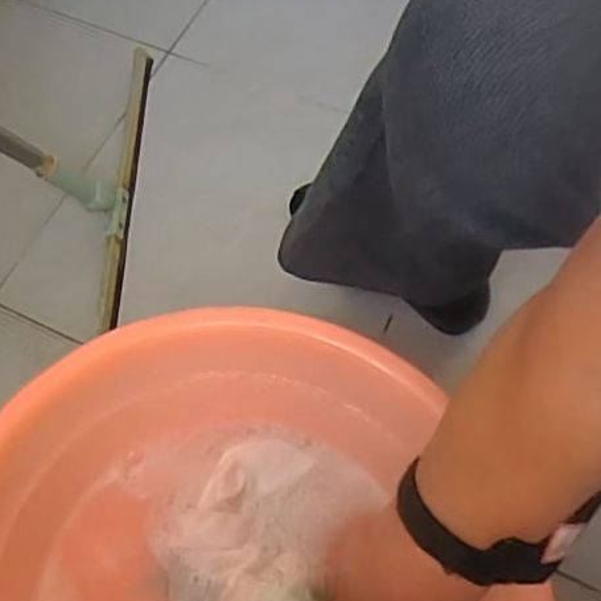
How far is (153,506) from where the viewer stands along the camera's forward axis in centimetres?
58.9

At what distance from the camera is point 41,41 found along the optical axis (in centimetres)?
92.1

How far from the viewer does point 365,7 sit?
0.98 metres

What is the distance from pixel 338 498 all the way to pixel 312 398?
0.08 m

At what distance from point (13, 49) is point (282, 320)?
0.59m

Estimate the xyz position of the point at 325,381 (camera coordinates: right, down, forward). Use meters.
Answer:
(0.017, 0.058, 0.554)

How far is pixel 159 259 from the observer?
2.744 ft

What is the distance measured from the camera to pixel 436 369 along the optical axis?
0.78m

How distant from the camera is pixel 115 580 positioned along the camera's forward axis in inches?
21.63

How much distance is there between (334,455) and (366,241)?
0.18 m

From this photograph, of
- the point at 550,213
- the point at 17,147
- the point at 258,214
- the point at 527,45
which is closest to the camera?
the point at 527,45

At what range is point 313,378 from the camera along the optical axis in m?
0.56

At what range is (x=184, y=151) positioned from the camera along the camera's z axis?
0.90 m

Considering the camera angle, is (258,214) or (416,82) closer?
(416,82)

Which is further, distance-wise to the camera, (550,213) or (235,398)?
(235,398)

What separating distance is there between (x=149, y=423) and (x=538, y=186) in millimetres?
330

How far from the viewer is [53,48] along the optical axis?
92.8 cm

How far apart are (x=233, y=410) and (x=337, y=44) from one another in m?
0.56

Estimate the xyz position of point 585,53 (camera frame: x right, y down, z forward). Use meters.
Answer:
(0.130, -0.114, 0.363)

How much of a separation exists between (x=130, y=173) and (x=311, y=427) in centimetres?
44.2

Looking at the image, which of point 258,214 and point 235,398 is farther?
point 258,214

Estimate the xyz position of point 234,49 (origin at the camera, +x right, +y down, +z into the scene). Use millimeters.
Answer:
(-85, -320, 964)

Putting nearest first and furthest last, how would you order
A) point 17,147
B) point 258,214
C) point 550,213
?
point 550,213
point 17,147
point 258,214
